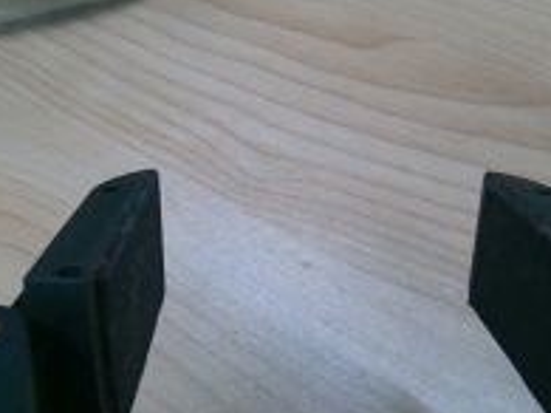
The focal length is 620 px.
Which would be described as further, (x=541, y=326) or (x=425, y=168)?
(x=425, y=168)

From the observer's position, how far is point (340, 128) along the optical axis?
0.169 m

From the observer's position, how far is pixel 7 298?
0.447ft

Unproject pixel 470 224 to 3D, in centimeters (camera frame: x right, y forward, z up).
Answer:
(4.7, 14.9, -0.4)

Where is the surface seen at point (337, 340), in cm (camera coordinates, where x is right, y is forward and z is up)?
(1.3, 13.0, -2.8)

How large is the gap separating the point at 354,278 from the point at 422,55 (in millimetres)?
84

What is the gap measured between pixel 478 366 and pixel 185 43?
12.8 centimetres

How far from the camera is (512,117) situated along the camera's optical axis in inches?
6.76

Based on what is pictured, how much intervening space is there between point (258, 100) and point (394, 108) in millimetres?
39

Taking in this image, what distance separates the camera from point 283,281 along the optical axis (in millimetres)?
139

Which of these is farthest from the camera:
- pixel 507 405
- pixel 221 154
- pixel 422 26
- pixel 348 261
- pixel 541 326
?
pixel 422 26

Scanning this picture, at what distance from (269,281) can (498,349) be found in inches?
1.98

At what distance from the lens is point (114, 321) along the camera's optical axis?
73mm

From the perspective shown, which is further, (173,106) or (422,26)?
(422,26)

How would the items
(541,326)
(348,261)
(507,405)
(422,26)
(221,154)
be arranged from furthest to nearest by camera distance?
1. (422,26)
2. (221,154)
3. (348,261)
4. (507,405)
5. (541,326)

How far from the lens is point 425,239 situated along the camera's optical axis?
146mm

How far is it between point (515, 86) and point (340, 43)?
54 mm

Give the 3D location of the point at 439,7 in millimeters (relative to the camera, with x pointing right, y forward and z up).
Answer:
(55, 204, 67)

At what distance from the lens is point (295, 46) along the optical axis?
191mm

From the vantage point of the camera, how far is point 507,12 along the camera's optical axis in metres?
0.202

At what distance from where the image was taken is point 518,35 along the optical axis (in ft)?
0.638

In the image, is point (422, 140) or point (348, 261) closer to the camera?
point (348, 261)
